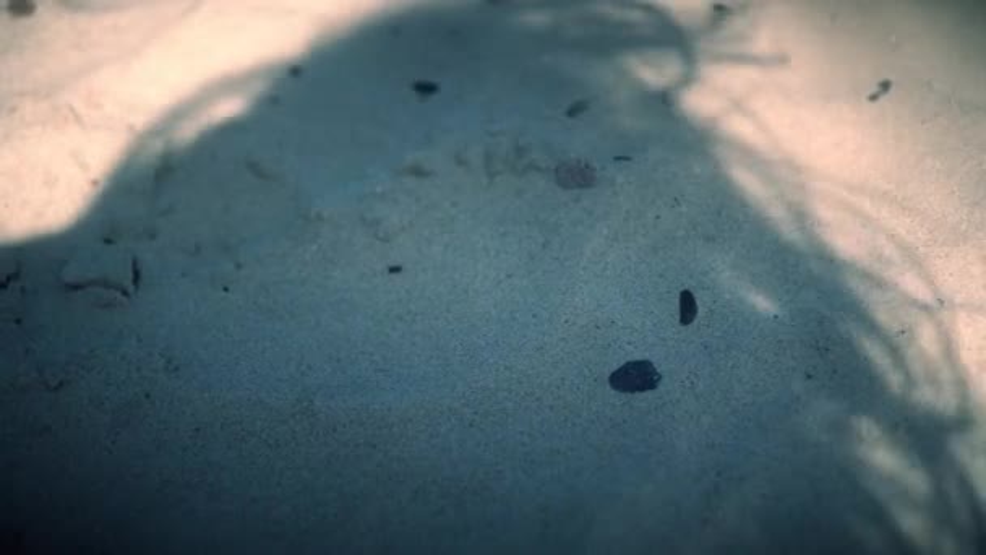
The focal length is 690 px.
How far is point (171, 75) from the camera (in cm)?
52.2
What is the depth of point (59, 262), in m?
0.434
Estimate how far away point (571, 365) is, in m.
0.397
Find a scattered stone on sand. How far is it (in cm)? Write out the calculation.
Pixel: (102, 271)
Endpoints: (62, 270), (140, 273)
Span in pixels = sqrt((140 - 62)^2 + (273 - 270)^2) = 78 px
Actual span ≈ 4.8 cm
Distance = focal length * actual span / span in pixels = 690 * 4.8 / 78 = 42.5 cm
